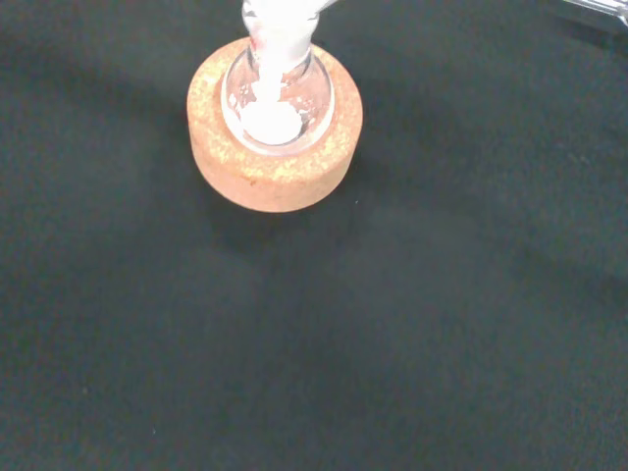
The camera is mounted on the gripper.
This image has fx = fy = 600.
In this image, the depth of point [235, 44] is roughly 0.280 m.
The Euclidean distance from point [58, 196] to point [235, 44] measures 0.106 m.
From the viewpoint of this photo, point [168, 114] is 0.294 m away.
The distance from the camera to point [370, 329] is 0.267 m.
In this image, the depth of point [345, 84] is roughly 0.277 m.
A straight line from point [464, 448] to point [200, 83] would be 0.195 m long.
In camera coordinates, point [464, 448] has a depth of 0.253 m.
